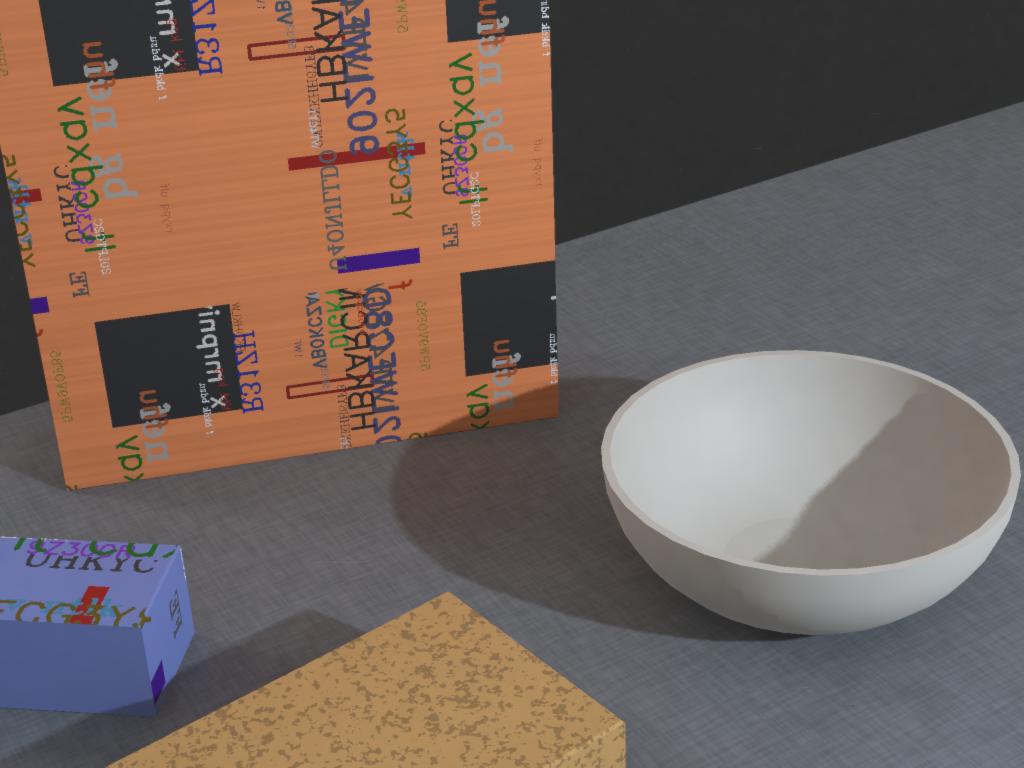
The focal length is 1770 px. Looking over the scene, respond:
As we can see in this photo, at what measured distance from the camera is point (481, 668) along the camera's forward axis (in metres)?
0.529

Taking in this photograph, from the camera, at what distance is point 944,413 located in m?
0.627

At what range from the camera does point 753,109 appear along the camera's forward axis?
2.741 m

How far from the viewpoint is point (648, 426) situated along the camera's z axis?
63.3 cm

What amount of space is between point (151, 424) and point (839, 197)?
38.2 centimetres

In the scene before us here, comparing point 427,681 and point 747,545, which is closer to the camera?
point 427,681

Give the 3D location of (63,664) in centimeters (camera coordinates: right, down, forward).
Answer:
(-14.0, 8.8, 55.5)

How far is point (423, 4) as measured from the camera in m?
0.614

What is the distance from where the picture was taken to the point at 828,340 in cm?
75.8

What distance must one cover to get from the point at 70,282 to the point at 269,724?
0.666 ft

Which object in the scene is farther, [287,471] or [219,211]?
[287,471]

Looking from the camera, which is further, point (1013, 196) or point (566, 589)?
point (1013, 196)

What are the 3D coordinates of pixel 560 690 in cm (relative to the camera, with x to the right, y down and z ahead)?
(1.4, 9.0, 51.9)

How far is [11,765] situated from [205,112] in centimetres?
22.8

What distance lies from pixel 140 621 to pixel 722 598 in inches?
7.10

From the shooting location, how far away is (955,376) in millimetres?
728

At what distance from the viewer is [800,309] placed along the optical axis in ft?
2.568
